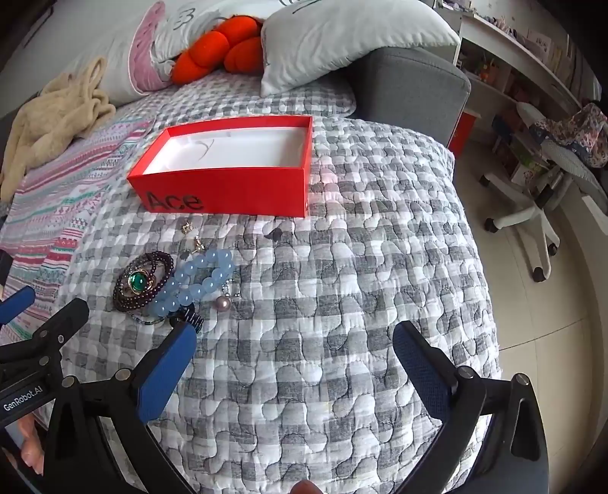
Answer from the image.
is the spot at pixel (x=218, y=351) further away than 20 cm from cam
Nope.
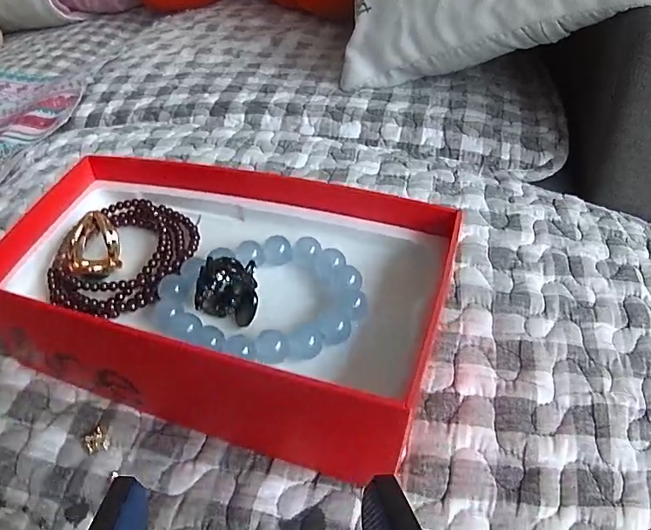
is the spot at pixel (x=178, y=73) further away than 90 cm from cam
Nope.
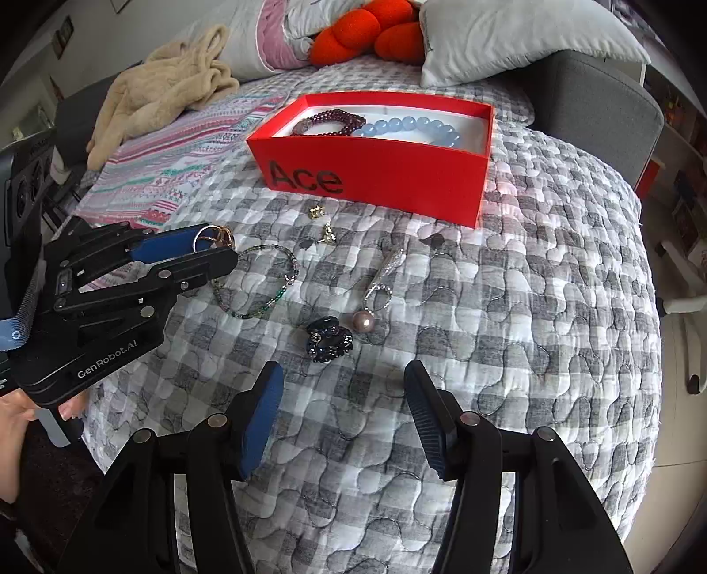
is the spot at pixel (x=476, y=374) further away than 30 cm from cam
Nope.
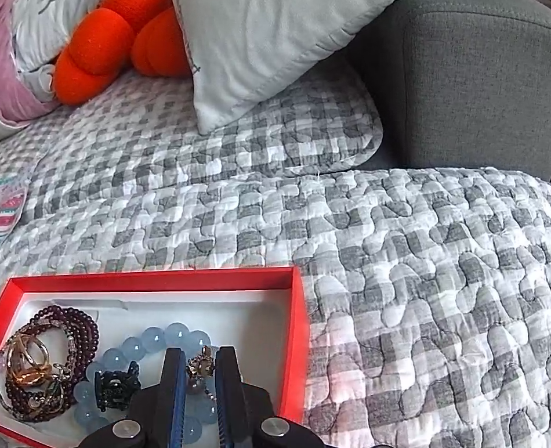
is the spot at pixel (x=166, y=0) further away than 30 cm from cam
Yep.
